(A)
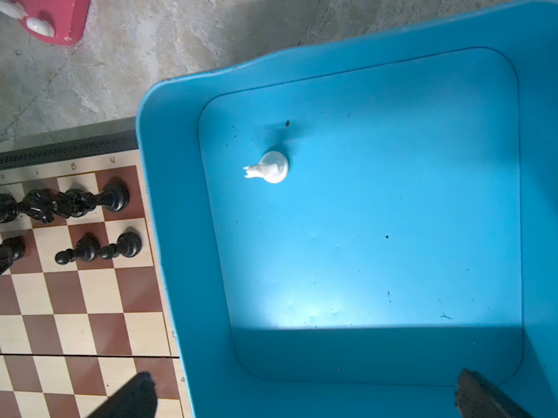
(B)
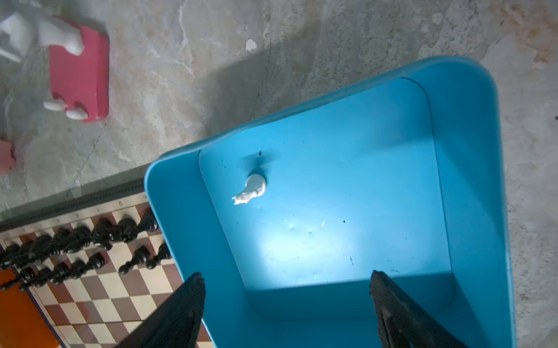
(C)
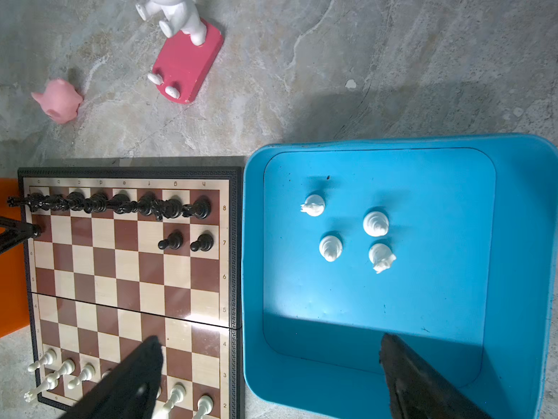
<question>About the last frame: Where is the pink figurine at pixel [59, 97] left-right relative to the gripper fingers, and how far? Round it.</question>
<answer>The left/right gap between the gripper fingers and the pink figurine at pixel [59, 97] measures 22 centimetres left.</answer>
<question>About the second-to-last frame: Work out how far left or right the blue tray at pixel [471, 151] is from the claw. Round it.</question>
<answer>With respect to the gripper tips, the lateral displacement of the blue tray at pixel [471, 151] is 9 centimetres right.</answer>
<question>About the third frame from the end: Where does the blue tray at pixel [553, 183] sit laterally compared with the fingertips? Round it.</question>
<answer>For the fingers to line up with the blue tray at pixel [553, 183], the hand should shift 11 centimetres right.</answer>
